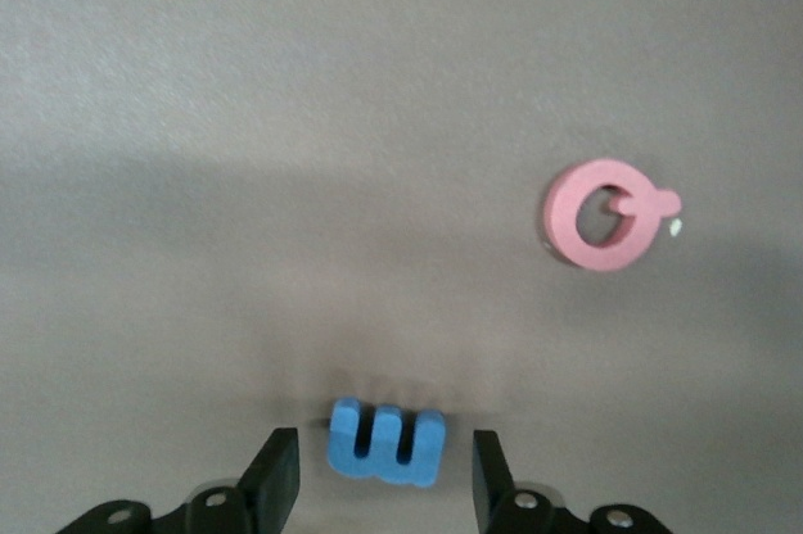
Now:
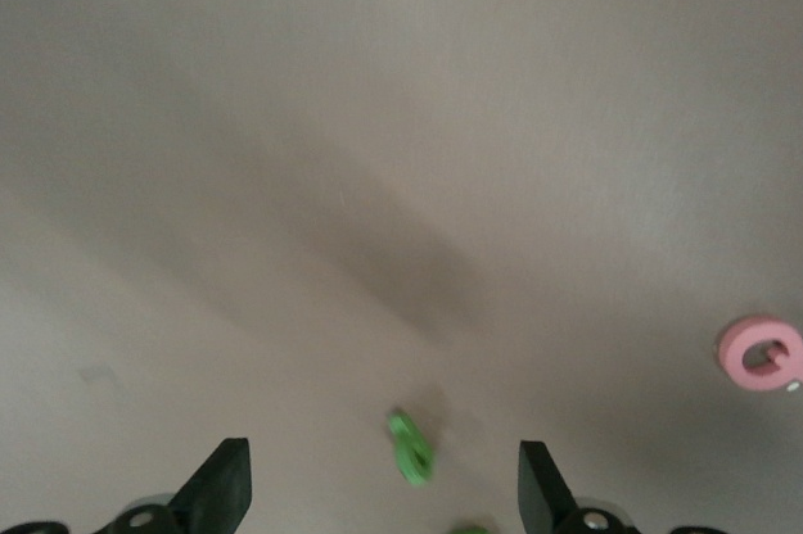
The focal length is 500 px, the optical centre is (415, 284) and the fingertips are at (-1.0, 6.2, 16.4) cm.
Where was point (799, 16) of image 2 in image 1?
out of view
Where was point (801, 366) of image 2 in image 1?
[657, 199]
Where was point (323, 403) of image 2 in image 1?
out of view
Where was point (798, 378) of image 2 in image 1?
[666, 214]
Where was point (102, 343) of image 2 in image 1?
out of view
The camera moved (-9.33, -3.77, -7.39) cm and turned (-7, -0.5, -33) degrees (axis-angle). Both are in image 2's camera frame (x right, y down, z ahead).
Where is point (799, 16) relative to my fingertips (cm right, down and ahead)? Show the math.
In image 1: out of view, so can't triangulate
Depth ≈ 18.2 cm
Right of the camera ≈ 14.1 cm
Down from the camera ≈ -9.9 cm
From the fingertips = (right, down, depth) − fingertips = (14.1, -9.9, 18.2) − (-1.0, 6.2, 16.4) = (15.1, -16.1, 1.8) cm
Between the fingers? no
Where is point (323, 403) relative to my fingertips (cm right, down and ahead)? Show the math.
In image 1: out of view, so can't triangulate
Depth ≈ 25.6 cm
Right of the camera = (x − centre x) × depth / focal length = (323 − 415) × 25.6 / 500 = -4.7 cm
Down from the camera = (y − centre y) × depth / focal length = (403 − 284) × 25.6 / 500 = 6.1 cm
From the fingertips = (right, down, depth) − fingertips = (-4.7, 6.1, 25.6) − (-1.0, 6.2, 16.4) = (-3.7, -0.1, 9.2) cm
Between the fingers? no
